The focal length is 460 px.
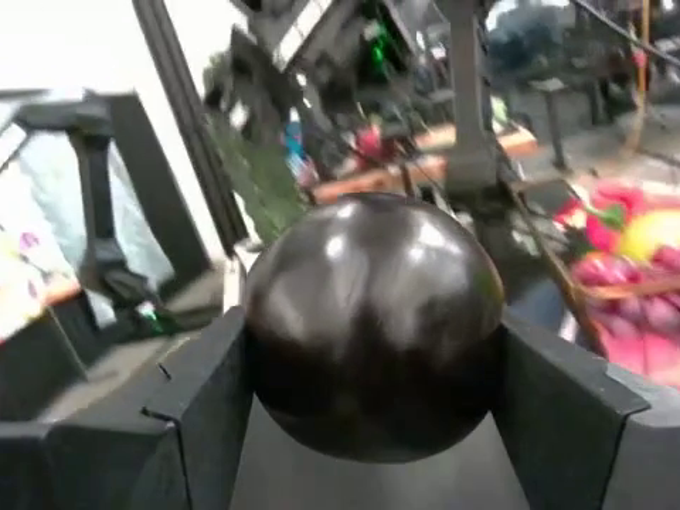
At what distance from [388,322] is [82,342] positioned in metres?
3.083

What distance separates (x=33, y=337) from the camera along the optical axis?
245.9 cm

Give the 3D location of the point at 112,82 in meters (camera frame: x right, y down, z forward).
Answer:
(-1.728, -1.307, 3.433)

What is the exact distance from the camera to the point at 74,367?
265.2 centimetres

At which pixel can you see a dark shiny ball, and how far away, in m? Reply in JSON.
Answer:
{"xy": [371, 326], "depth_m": 0.083}

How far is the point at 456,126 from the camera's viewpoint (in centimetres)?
58.2

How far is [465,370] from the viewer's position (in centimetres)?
8.9

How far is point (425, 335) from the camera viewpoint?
8.4 centimetres

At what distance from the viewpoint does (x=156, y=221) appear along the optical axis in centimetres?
368.6

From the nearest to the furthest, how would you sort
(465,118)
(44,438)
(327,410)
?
1. (44,438)
2. (327,410)
3. (465,118)

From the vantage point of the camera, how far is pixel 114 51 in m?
3.483

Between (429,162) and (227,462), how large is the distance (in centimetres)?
147.7

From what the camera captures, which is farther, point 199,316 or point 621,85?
point 621,85

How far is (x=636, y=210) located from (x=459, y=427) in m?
0.367

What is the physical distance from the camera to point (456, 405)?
9.0cm

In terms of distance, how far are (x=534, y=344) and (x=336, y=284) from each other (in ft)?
0.122

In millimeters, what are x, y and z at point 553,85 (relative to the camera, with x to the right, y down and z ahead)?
(1589, -1263, 3415)

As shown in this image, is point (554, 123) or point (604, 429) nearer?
point (604, 429)
